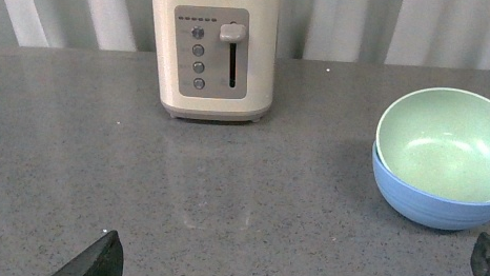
the blue bowl @ (424, 208) left/right of gripper - right
gripper lateral delta to the green bowl @ (447, 141) - right 19.7 centimeters
